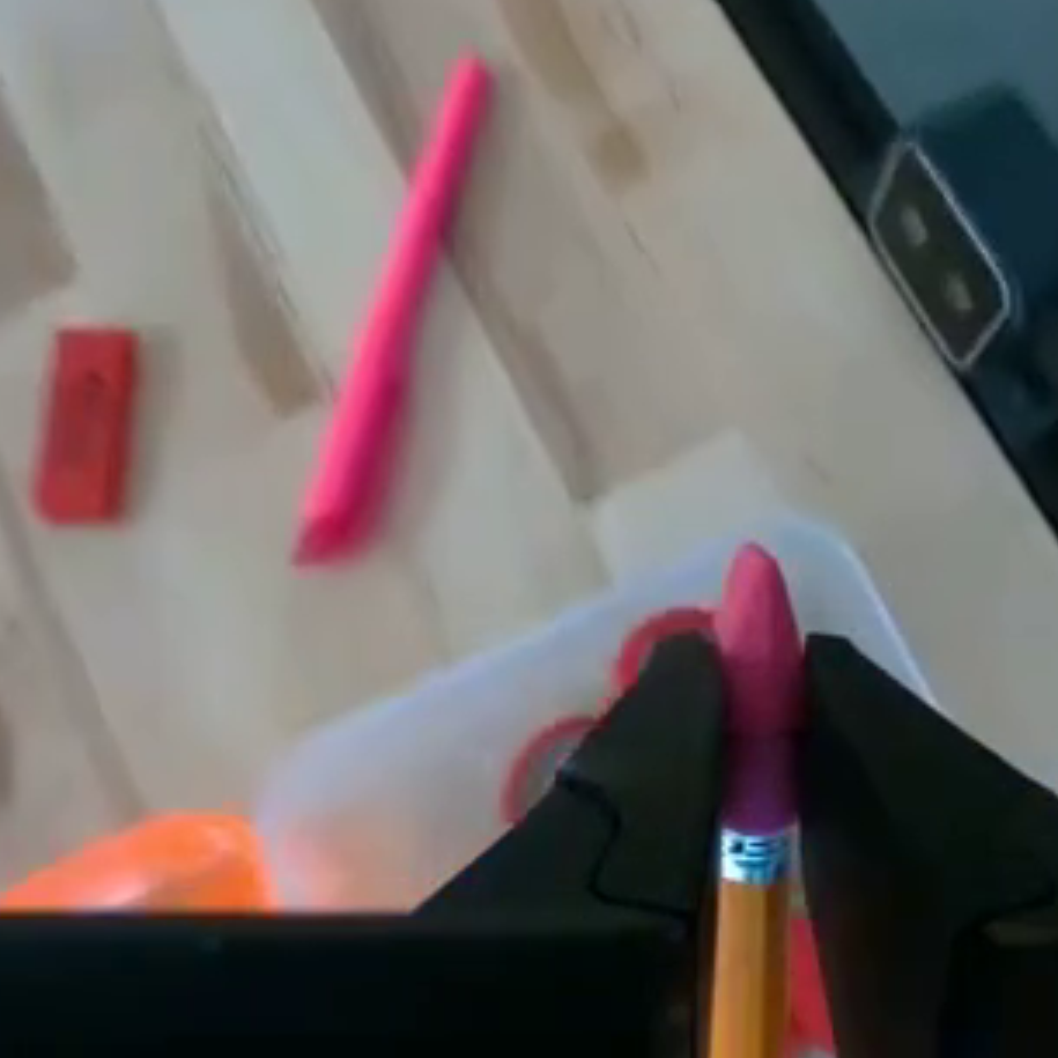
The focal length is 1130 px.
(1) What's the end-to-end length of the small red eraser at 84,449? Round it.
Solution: around 5 cm
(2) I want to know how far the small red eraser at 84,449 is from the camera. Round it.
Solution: around 28 cm
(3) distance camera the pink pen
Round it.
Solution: around 27 cm
